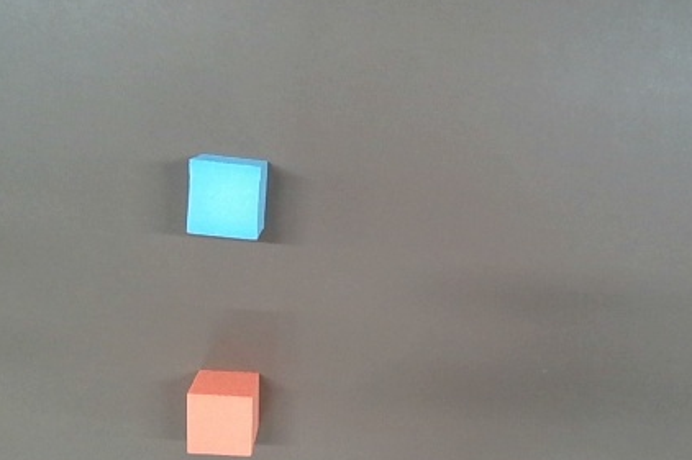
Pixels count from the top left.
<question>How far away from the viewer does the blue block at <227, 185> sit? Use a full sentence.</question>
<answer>The depth of the blue block at <227, 185> is 52.0 centimeters.</answer>
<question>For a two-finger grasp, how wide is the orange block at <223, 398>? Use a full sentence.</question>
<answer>Edge to edge, the orange block at <223, 398> spans 6.6 centimeters.</answer>
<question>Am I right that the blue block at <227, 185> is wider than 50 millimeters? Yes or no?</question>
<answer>yes</answer>
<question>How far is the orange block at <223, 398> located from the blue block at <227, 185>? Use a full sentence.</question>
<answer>The 3D distance between the orange block at <223, 398> and the blue block at <227, 185> comes to 19.4 centimeters.</answer>
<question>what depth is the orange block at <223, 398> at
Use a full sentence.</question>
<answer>The orange block at <223, 398> sits 58.3 centimeters from the camera.</answer>
